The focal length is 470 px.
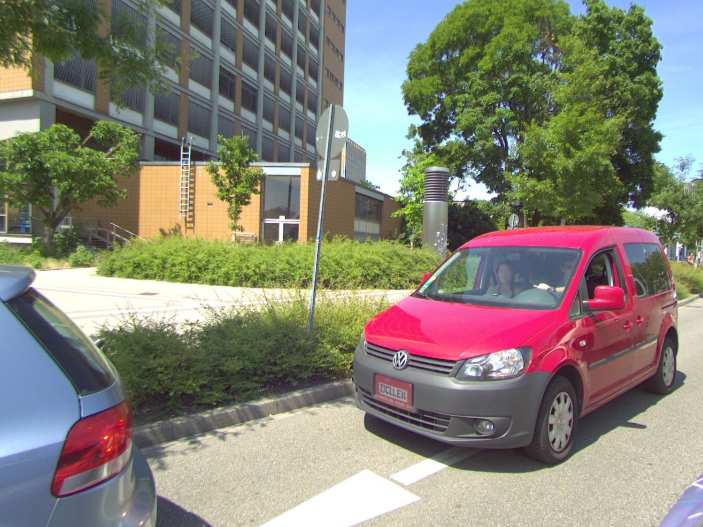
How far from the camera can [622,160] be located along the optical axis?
103ft

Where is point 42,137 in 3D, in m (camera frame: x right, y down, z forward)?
(-13.54, -5.30, 19.79)

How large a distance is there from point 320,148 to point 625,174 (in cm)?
3183

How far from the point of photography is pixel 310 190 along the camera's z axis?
2240 centimetres

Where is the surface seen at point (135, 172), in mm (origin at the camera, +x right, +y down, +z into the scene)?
(-11479, -4615, 24161)

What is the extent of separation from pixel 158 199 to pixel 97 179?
15.4 ft

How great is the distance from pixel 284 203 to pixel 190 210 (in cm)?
513

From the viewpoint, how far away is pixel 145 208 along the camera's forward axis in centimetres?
2408

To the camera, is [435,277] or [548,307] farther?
[435,277]

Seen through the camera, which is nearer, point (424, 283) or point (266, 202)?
point (424, 283)

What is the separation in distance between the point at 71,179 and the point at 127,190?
550 centimetres

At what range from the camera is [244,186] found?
16388mm

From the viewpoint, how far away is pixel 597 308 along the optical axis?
395cm

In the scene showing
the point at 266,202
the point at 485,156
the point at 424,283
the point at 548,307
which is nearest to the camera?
the point at 548,307

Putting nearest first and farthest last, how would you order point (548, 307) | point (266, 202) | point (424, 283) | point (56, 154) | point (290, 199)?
point (548, 307) < point (424, 283) < point (56, 154) < point (266, 202) < point (290, 199)

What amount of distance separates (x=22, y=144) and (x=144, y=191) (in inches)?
235

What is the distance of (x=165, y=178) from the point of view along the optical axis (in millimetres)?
23779

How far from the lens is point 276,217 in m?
24.9

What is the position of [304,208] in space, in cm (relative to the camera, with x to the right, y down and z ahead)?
(-228, -253, 2229)

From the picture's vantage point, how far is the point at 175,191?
23682mm

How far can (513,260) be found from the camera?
17.9ft

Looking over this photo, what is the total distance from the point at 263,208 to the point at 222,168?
6.77 metres

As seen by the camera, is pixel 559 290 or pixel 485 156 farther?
pixel 485 156
